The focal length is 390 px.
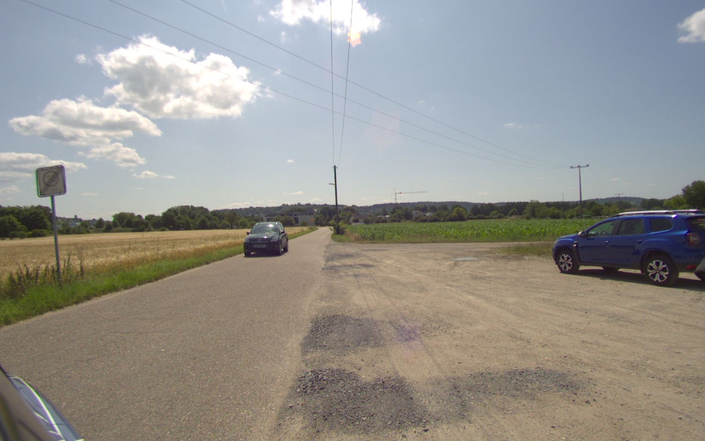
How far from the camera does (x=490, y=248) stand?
2023 cm

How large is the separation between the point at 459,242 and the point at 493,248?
468 cm

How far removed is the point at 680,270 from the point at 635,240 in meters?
1.15

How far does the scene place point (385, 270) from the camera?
12715mm

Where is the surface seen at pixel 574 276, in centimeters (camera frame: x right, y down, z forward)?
(586, 143, 1024)

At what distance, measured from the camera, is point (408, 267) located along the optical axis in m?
13.3

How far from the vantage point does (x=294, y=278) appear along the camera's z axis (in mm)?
10879

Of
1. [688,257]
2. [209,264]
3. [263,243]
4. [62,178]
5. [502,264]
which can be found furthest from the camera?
[263,243]

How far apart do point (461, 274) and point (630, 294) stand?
4.41 meters

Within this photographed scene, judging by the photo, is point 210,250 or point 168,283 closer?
point 168,283

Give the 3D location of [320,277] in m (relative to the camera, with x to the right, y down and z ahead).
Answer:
(-0.93, 1.61, 11.25)

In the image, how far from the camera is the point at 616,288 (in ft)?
26.3

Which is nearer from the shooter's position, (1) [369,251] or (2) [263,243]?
(2) [263,243]

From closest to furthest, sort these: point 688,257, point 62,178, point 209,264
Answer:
point 688,257 → point 62,178 → point 209,264

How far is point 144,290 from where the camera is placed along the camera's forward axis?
9.10 metres

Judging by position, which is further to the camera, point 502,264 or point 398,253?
point 398,253

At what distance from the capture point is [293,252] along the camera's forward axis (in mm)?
20773

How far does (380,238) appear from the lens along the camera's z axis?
3313 centimetres

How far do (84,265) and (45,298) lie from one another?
3.74 m

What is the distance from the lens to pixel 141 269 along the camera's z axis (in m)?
12.3

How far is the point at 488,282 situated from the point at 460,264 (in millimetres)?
4167

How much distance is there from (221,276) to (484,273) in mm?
7854

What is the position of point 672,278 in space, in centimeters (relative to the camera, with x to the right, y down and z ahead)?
(710, 124, 862)
